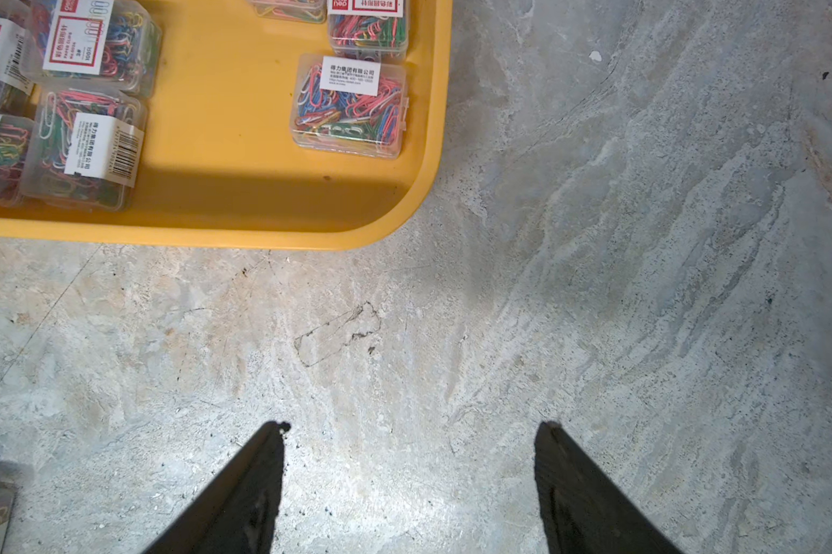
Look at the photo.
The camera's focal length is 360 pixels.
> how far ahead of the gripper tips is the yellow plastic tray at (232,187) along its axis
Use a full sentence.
The approach depth from the fingertips to the yellow plastic tray at (232,187) is about 16.7 centimetres.
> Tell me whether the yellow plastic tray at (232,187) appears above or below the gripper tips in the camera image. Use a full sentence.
In the camera image, the yellow plastic tray at (232,187) is above the gripper tips.
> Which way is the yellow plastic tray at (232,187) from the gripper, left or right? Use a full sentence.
For alignment with the yellow plastic tray at (232,187), the direction of travel is left.
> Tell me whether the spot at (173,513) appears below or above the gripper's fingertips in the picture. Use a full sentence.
In the picture, the spot at (173,513) is below the gripper's fingertips.
